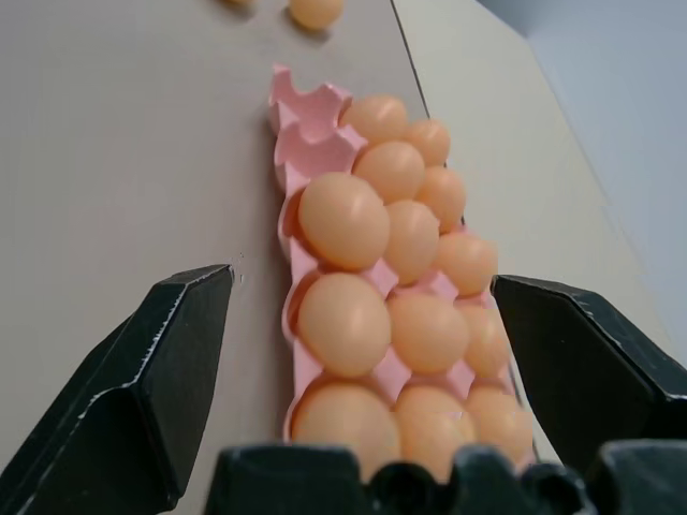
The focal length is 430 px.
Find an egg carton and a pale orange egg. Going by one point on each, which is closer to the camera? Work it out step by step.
Egg carton: pixel (313, 147), depth ≈ 23.3 cm
Pale orange egg: pixel (341, 413), depth ≈ 15.6 cm
Comparison: 15.6 < 23.3
Closer: pale orange egg
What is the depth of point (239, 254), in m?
0.203
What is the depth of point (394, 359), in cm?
18.5
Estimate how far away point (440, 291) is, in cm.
22.4
